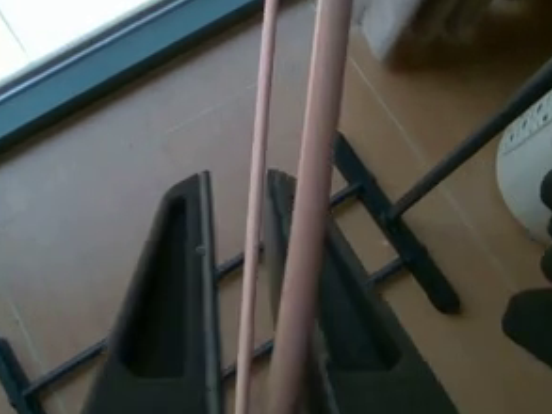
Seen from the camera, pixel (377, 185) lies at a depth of 122.8 centimeters.
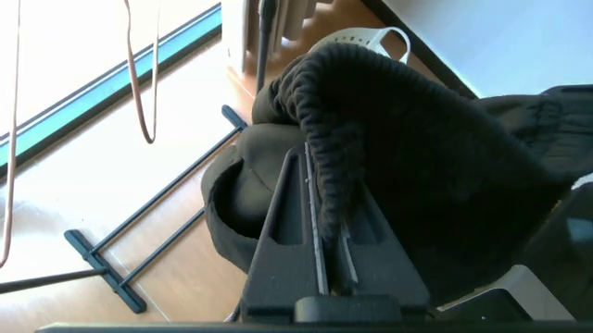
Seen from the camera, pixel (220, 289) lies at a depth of 115.4 centimeters.
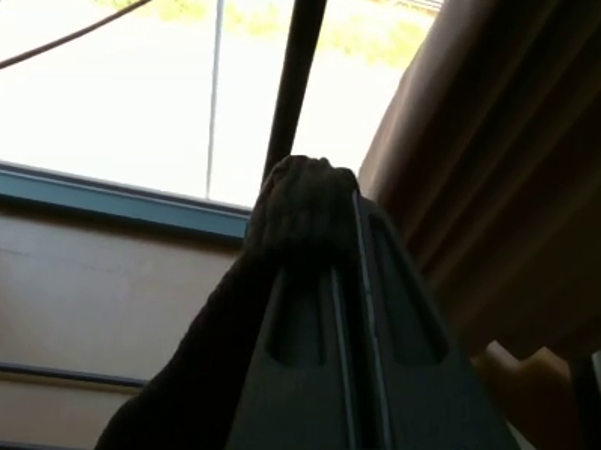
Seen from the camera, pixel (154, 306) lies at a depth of 121.7 centimeters.
